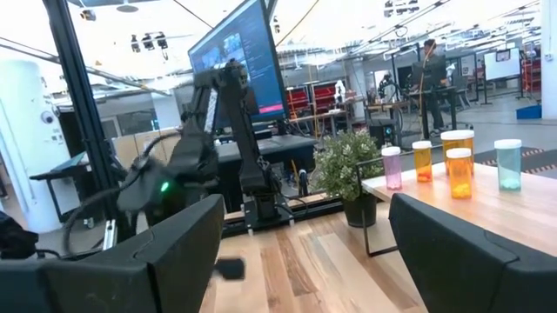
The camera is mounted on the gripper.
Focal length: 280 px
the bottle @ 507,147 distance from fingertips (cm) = 35.8
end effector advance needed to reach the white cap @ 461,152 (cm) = 23.1
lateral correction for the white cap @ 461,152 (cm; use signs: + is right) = 21.1
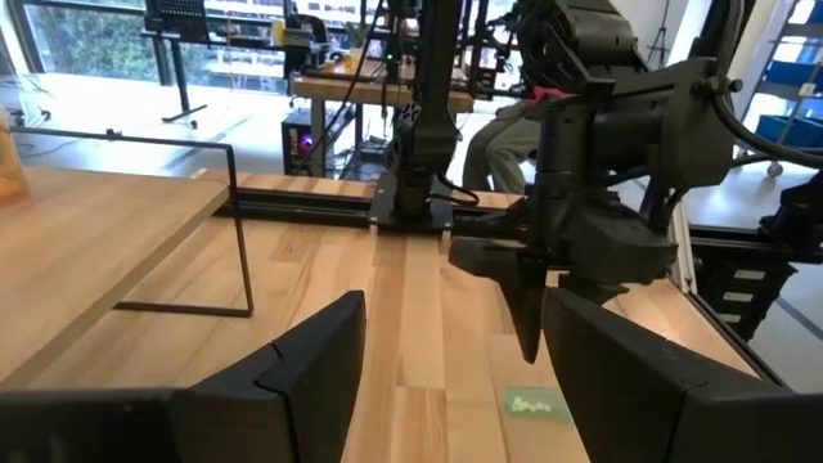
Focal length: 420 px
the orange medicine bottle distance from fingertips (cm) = 36.4
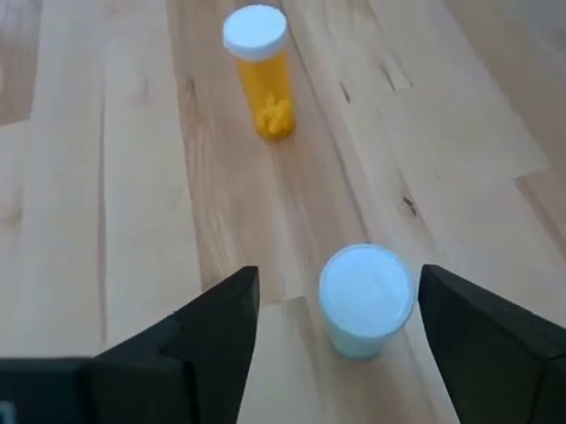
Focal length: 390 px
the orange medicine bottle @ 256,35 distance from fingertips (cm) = 10.5
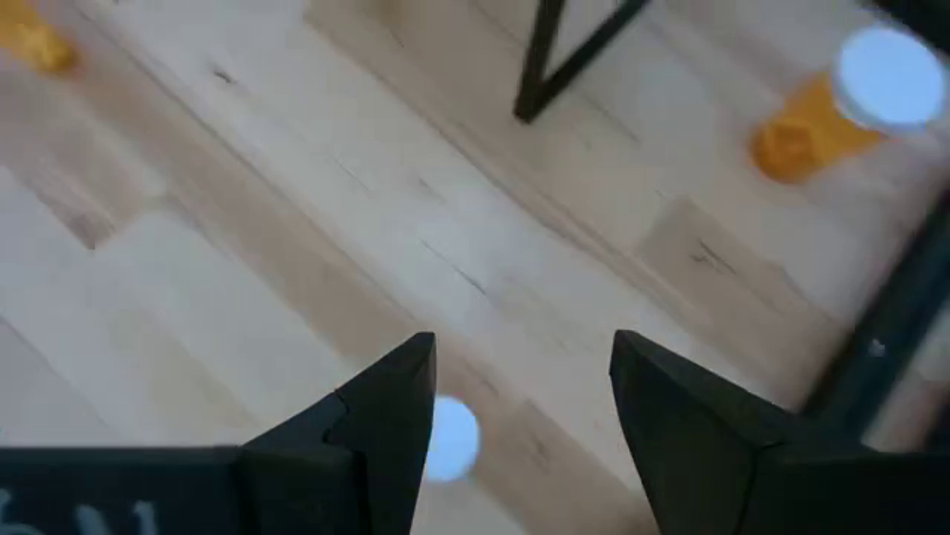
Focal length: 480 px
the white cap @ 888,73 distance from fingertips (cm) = 20.8
